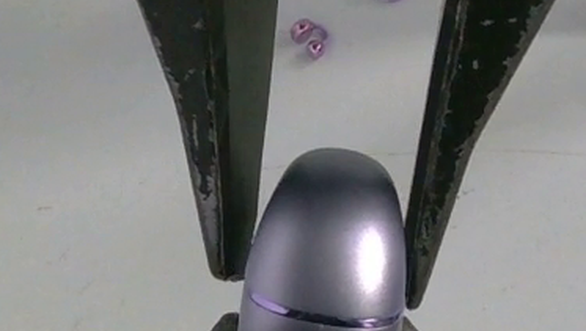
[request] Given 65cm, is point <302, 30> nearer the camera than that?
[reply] Yes.
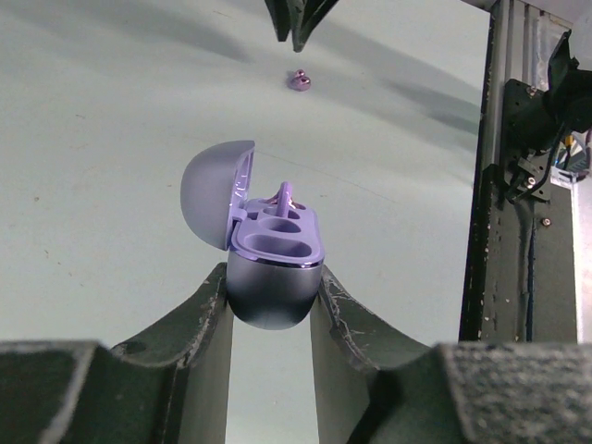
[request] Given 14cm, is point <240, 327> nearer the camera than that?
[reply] Yes.
